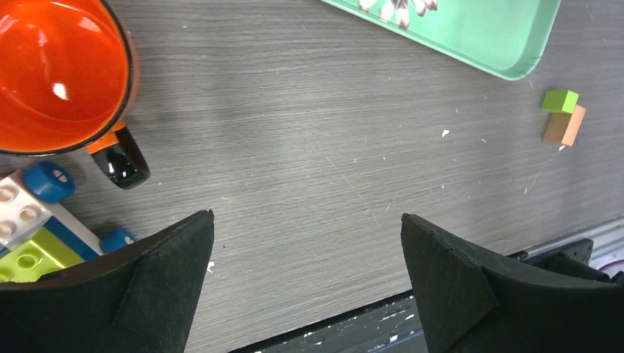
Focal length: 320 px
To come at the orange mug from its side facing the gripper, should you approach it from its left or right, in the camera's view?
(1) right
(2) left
1
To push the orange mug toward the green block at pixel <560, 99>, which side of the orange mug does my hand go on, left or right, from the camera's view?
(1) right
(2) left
2
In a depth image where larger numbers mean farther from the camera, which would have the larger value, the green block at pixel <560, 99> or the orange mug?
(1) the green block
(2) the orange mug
1
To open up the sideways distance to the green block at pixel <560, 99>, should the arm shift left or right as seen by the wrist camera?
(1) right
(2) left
2
